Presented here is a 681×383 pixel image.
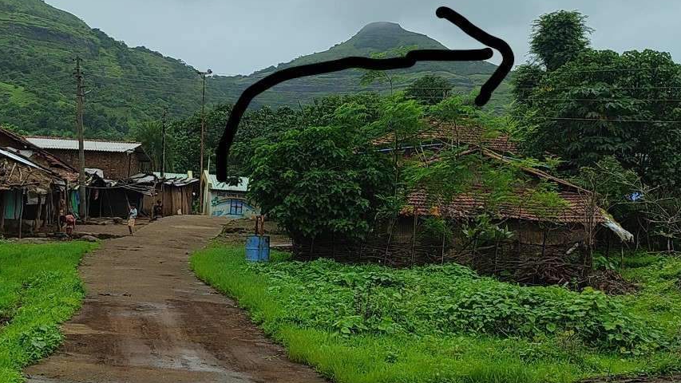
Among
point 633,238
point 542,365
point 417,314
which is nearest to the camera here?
point 542,365

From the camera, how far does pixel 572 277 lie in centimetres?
2277

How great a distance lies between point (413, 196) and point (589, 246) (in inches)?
216

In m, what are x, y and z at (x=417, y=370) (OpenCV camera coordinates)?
(1.03, 2.63, 10.58)

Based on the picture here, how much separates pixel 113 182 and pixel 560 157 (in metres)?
28.6

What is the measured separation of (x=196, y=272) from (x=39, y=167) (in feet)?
43.3

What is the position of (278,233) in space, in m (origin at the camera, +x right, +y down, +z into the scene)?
(-3.20, 2.02, 32.86)

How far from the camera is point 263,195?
22252 millimetres

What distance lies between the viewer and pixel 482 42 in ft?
5.84

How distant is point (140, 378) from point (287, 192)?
13.0 metres

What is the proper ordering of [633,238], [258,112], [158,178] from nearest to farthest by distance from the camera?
1. [633,238]
2. [158,178]
3. [258,112]

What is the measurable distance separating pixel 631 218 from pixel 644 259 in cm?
347

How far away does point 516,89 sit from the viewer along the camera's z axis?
43021mm

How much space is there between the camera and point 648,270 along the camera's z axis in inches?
1038

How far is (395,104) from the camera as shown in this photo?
22812 mm

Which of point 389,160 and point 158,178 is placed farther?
point 158,178

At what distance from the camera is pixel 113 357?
409 inches

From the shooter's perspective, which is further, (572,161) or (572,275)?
(572,161)

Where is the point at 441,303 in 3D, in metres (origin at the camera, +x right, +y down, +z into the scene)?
(1.99, 2.39, 15.47)

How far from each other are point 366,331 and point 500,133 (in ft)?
44.8

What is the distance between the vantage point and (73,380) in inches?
350

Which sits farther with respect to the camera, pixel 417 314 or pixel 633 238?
pixel 633 238

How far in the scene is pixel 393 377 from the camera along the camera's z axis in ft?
33.5
